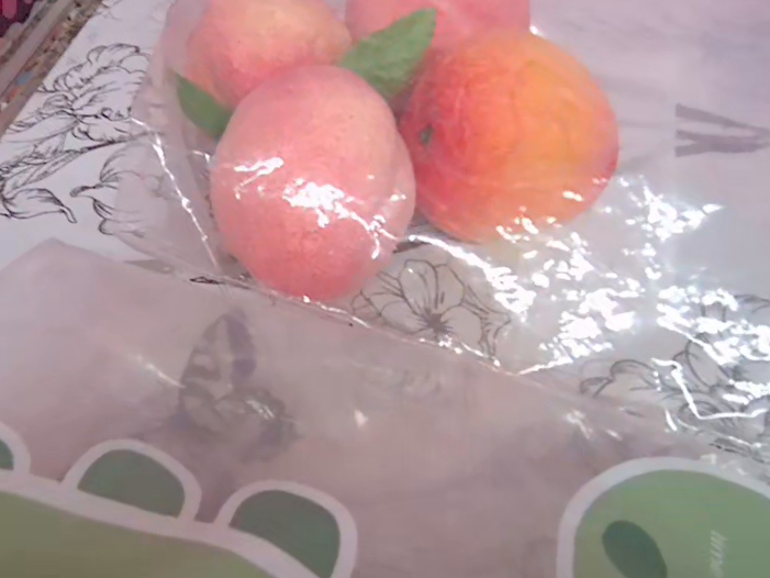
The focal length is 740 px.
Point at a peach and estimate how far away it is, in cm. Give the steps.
Position in the image: (309, 171)
Endpoints: (237, 258), (388, 107)
Span in pixels = √((388 − 237)² + (258 − 107)²) = 214 px
Physical span ≈ 6.4 cm
Distance from the camera = focal length × physical span ÷ span in pixels = 740 × 6.4 ÷ 214 = 22.1 cm
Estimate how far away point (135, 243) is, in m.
0.29
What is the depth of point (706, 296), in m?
0.25
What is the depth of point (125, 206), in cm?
30.3
